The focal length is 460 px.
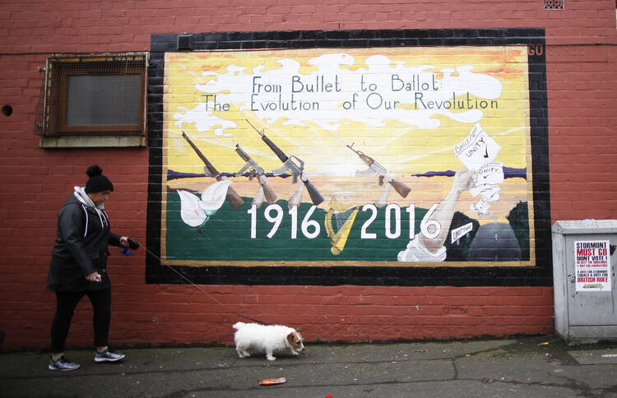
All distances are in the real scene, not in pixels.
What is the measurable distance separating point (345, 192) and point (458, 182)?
4.33ft

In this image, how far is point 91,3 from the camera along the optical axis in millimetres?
5793

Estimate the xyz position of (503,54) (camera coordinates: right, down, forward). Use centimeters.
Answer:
(231, -171, 546)

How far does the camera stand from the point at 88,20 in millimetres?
5781

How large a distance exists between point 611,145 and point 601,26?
143 cm

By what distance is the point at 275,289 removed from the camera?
5410mm

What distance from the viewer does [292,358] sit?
4.92 metres

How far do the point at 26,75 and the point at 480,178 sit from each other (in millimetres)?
5708

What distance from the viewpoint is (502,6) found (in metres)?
5.51

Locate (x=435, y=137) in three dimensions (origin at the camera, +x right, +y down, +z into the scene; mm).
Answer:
(1501, -724, 5438)

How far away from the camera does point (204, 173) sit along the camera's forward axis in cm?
557

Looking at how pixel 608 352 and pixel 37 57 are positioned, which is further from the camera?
pixel 37 57

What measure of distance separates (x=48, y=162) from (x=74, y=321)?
197 centimetres

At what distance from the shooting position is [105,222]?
493 centimetres

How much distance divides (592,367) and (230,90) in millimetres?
4827

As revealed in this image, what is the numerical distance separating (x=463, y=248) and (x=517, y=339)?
1.16 metres

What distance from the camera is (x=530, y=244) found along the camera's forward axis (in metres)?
5.29

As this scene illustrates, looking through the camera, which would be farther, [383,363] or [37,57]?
[37,57]

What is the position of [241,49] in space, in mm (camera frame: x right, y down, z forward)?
(-825, -1837, 5664)

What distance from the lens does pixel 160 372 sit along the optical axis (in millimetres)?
4652
